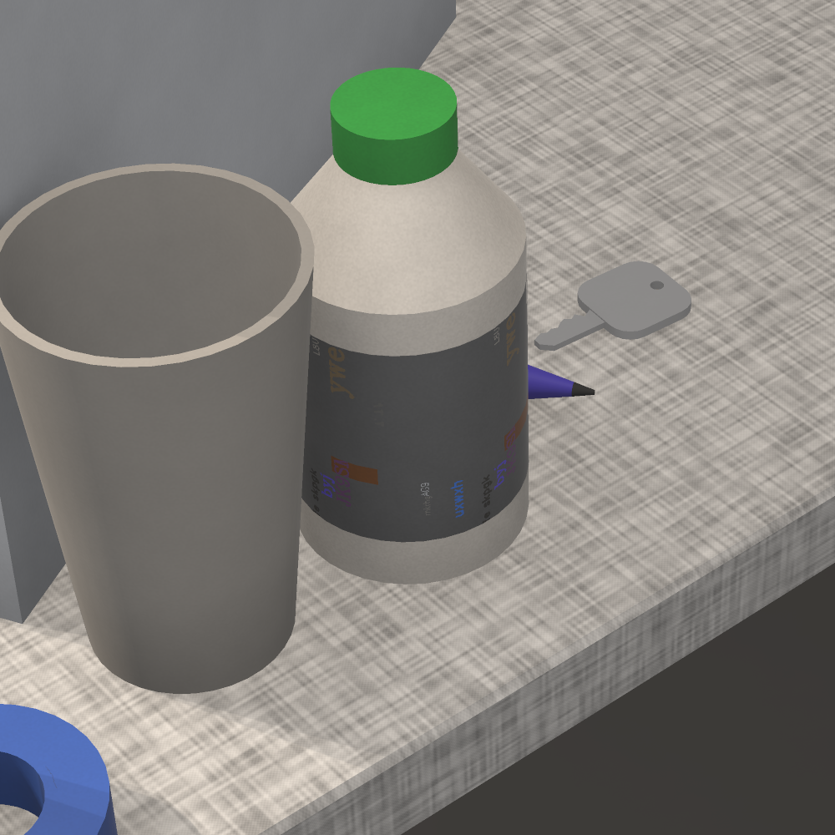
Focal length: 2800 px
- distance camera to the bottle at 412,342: 67 centimeters
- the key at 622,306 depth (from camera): 80 centimeters
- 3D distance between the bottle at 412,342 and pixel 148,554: 8 centimeters
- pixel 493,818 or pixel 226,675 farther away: pixel 493,818
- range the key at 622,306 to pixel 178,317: 16 centimeters
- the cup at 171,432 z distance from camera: 63 centimeters
